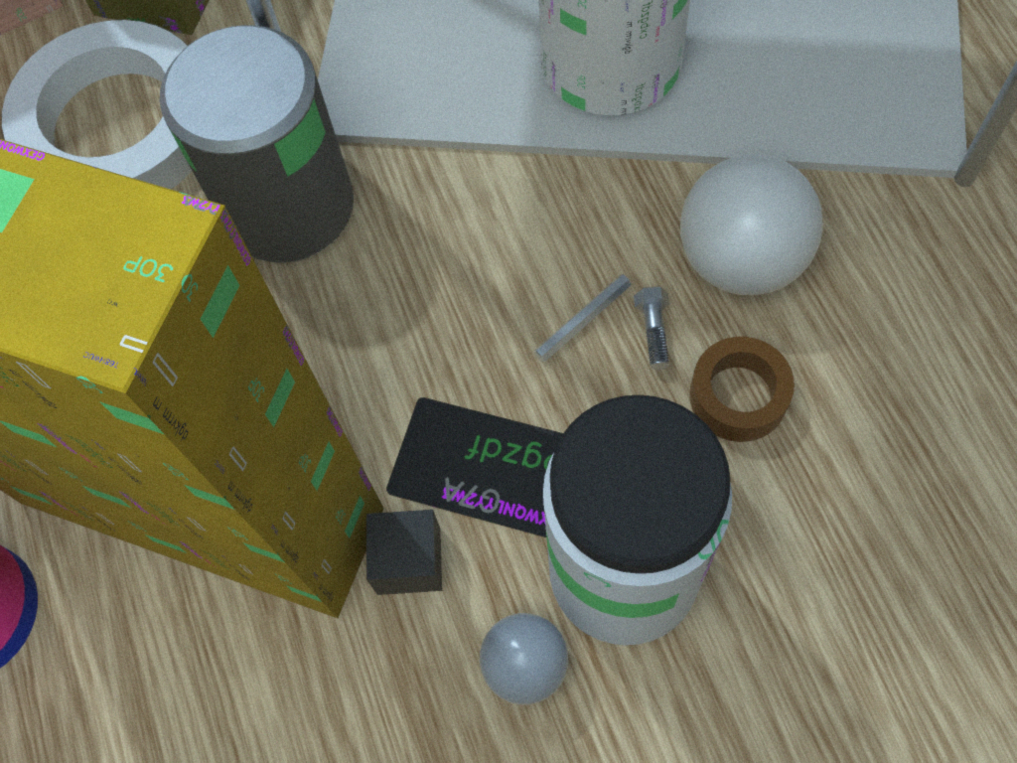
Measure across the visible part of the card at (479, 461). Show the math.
True size ≈ 5.3 cm
Opposite edges: (465, 514), (492, 415)
Size in pixels = √((492 − 465)² + (514 − 415)²) = 103 px
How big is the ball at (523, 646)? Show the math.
True size ≈ 3.8 cm
Opposite edges: (523, 613), (523, 703)
Size in pixels = 703 − 613 = 90 px
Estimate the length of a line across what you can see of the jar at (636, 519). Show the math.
True size ≈ 6.8 cm
Opposite edges: (546, 527), (730, 511)
Size in pixels = √((730 − 546)² + (527 − 511)²) = 185 px
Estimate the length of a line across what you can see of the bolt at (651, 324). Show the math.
True size ≈ 4.2 cm
Opposite edges: (651, 287), (651, 368)
Size in pixels = 368 − 287 = 81 px
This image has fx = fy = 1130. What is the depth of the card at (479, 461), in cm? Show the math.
Distance from the camera = focal length × true size / size in pixels = 1130 × 5.3 / 103 = 58.1 cm
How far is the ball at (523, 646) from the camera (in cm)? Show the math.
Distance from the camera = focal length × true size / size in pixels = 1130 × 3.8 / 90 = 47.7 cm
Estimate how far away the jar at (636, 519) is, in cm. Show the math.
Distance from the camera = focal length × true size / size in pixels = 1130 × 6.8 / 185 = 41.5 cm
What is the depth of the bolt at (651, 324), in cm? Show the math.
Distance from the camera = focal length × true size / size in pixels = 1130 × 4.2 / 81 = 58.6 cm
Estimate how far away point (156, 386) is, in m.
0.297
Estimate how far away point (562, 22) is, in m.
0.575
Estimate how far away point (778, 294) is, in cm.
59.2
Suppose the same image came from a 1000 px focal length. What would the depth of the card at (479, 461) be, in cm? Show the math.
Distance from the camera = focal length × true size / size in pixels = 1000 × 5.3 / 103 = 51.5 cm
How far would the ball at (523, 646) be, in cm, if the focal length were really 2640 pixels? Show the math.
Distance from the camera = focal length × true size / size in pixels = 2640 × 3.8 / 90 = 111.5 cm
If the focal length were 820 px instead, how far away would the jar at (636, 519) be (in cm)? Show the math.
Distance from the camera = focal length × true size / size in pixels = 820 × 6.8 / 185 = 30.1 cm
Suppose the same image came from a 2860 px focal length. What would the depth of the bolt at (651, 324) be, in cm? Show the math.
Distance from the camera = focal length × true size / size in pixels = 2860 × 4.2 / 81 = 148.3 cm
